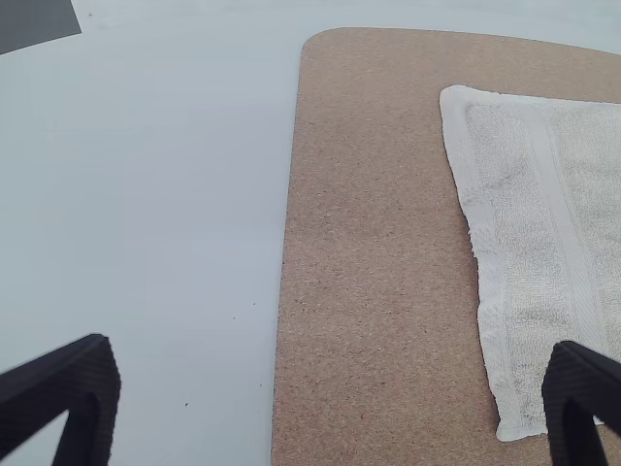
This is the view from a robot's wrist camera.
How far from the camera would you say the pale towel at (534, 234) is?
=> 33.3 centimeters
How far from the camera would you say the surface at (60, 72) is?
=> 44.6 centimeters
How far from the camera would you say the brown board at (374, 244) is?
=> 33.2 centimeters
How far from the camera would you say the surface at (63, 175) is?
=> 37.4 centimeters
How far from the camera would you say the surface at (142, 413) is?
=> 27.9 centimeters
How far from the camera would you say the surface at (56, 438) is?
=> 26.6 centimeters
